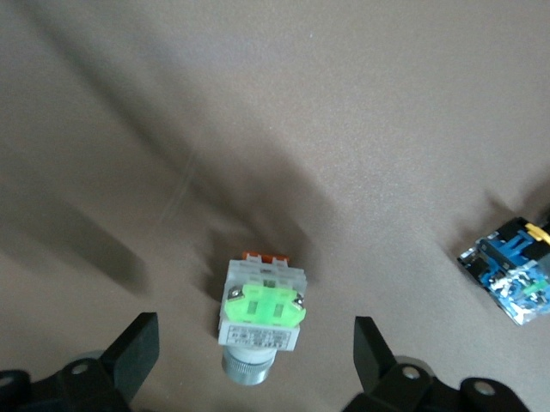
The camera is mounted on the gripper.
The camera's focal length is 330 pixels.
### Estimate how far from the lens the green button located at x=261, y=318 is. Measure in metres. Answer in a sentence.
The green button located at x=261, y=318 sits 0.148 meters from the camera.

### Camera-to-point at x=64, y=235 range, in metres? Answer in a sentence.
The depth of the point at x=64, y=235 is 0.154 meters.

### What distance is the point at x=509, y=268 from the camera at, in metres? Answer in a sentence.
From where the picture was taken, the point at x=509, y=268 is about 0.162 meters away.

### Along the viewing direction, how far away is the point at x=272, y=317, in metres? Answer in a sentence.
The point at x=272, y=317 appears at a camera distance of 0.148 meters.

